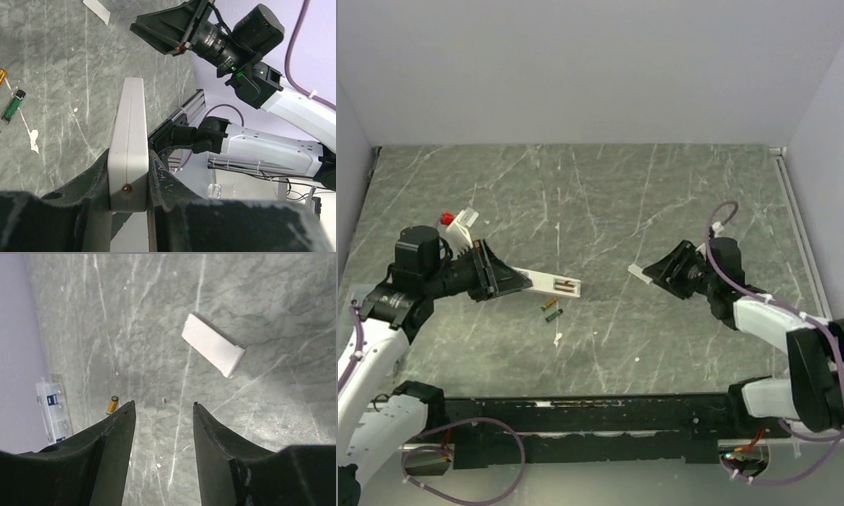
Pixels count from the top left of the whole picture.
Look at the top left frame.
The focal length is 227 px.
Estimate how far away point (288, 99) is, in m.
0.40
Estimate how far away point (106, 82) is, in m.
0.42
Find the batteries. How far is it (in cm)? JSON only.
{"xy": [12, 105], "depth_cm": 27.4}
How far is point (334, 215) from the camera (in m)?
0.87
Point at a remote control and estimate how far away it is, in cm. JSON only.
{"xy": [129, 132], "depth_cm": 11.8}
